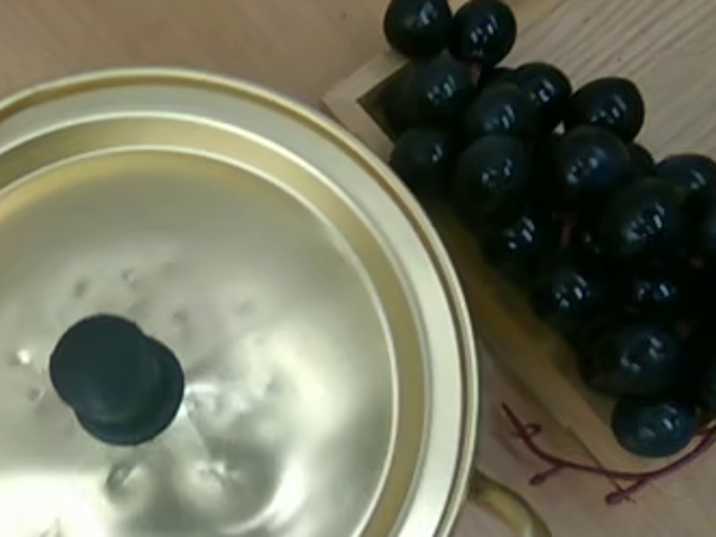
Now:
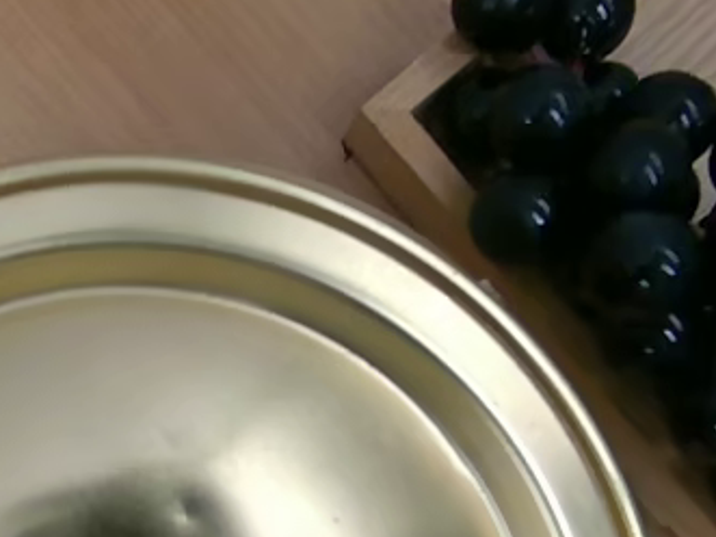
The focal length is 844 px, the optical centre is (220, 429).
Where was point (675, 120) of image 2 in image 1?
[535, 92]
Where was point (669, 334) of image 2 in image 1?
[526, 234]
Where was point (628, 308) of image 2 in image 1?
[489, 207]
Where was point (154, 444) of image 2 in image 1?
[138, 264]
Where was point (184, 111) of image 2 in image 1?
hidden
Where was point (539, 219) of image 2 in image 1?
[435, 157]
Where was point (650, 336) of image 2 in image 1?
[513, 236]
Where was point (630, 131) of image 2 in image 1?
[493, 92]
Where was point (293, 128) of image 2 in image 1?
hidden
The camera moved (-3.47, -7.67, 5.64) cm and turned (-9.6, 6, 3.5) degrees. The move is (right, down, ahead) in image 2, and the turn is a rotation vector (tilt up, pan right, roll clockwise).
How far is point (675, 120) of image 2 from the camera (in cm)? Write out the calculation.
In image 1: (535, 92)
Lens distortion: small
Corrected for the turn = (535, 92) rotated by (9.6, -6, -3.5) degrees = (434, -88)
Parallax in x = 434 - 675 = -241 px
Pixels from centre = 434 - 220 = 214 px
Depth = (focal length × move right - pixels from centre × move ahead) / parallax = (844 × (-3.47) - 214 × 5.64) / (-241) = (-2928.68 - 1206.96) / (-241) = -4135.64 / (-241) = 17.2 cm
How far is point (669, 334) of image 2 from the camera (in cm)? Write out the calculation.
In image 1: (526, 234)
Lens distortion: small
Corrected for the turn = (526, 234) rotated by (9.6, -6, -3.5) degrees = (426, 70)
Parallax in y = 70 - 334 = -264 px
Pixels from centre = 70 - 429 = -359 px
Depth = (focal length × move down - pixels from centre × move ahead) / parallax = (844 × (-7.67) - (-359) × 5.64) / (-264) = (-6473.48 - (-2024.76)) / (-264) = -4448.72 / (-264) = 16.9 cm
